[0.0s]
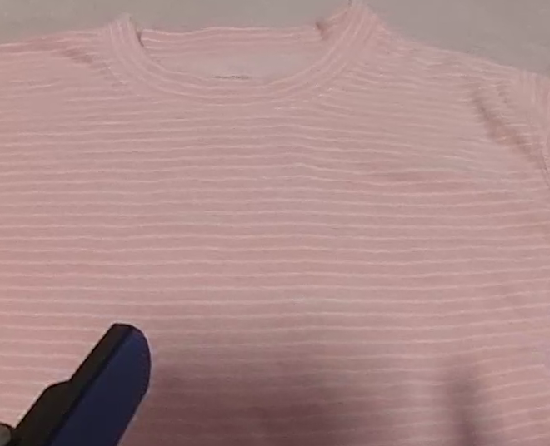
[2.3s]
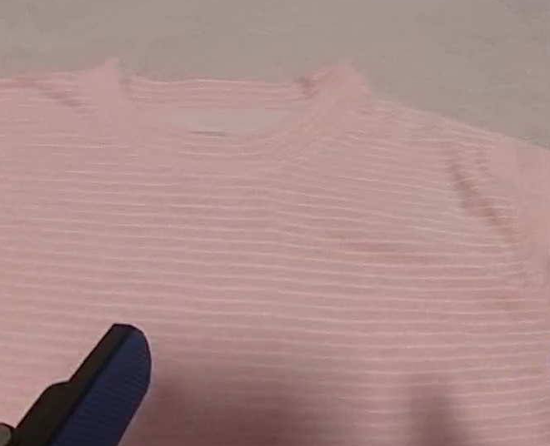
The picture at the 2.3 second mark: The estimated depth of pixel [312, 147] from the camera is 245 mm.
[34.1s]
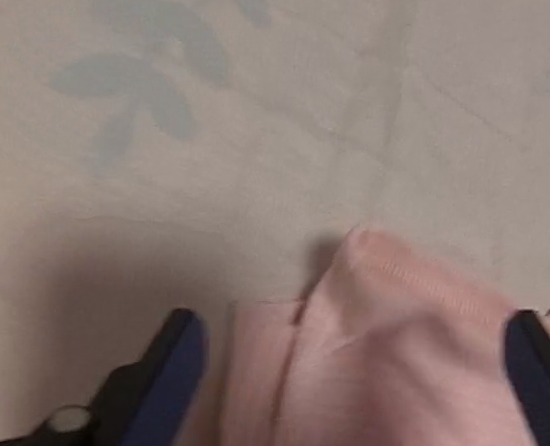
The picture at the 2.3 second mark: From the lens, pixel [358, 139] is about 251 mm away.
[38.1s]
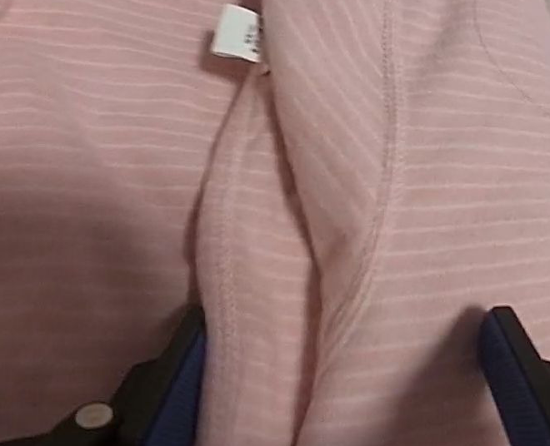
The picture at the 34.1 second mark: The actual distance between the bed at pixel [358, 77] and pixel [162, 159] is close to 110 mm.
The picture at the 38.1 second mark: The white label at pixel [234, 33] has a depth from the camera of 145 mm.
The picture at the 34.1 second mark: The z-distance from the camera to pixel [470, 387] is 195 mm.
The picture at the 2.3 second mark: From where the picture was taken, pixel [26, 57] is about 275 mm away.
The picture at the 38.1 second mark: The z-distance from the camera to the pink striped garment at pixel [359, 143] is 127 mm.
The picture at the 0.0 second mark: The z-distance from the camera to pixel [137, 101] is 232 mm.
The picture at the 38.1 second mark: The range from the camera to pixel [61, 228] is 128 mm.
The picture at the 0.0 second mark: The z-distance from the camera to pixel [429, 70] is 248 mm.
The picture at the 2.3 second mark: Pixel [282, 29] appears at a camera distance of 305 mm.
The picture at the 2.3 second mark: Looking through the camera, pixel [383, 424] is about 178 mm away.
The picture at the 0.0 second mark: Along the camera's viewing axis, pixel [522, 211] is 203 mm out.
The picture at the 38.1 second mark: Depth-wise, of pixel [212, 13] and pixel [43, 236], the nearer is pixel [43, 236].
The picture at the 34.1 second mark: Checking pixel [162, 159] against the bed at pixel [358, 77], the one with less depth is pixel [162, 159].
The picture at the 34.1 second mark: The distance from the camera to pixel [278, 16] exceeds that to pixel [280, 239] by 50 mm.
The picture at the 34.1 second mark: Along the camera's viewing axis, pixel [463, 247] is 226 mm out.
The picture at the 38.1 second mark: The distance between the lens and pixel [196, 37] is 159 mm.
